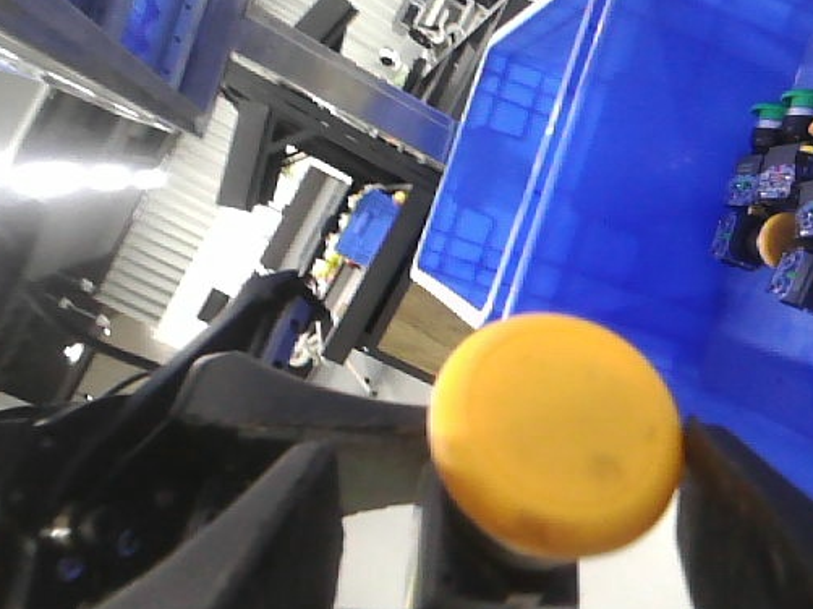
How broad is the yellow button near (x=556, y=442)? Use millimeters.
Roughly 36 millimeters.
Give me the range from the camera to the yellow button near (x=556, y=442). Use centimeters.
Roughly 10.9 centimeters.
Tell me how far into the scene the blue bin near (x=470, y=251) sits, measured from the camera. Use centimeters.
Roughly 104.1 centimeters.
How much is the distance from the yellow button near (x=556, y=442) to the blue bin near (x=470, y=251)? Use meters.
Roughly 0.934 meters.
